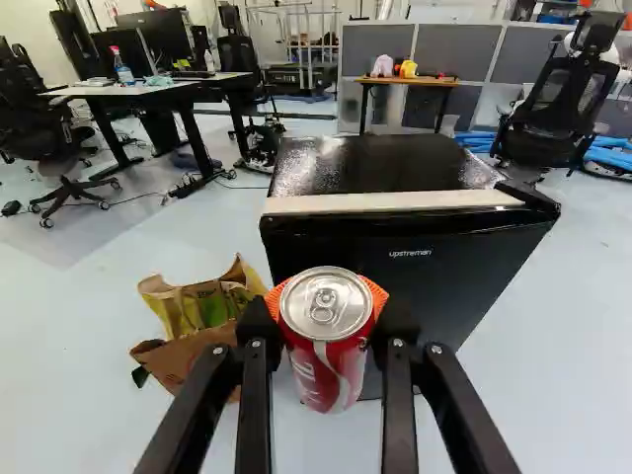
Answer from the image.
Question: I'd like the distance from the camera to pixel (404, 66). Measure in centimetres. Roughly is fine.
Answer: around 237cm

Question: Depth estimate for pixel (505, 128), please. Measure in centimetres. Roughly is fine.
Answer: around 168cm

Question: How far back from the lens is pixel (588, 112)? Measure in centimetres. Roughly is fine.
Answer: around 135cm

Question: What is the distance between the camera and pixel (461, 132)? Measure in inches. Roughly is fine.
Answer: around 115in

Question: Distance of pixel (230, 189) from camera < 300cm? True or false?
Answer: true

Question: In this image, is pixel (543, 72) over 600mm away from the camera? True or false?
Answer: true

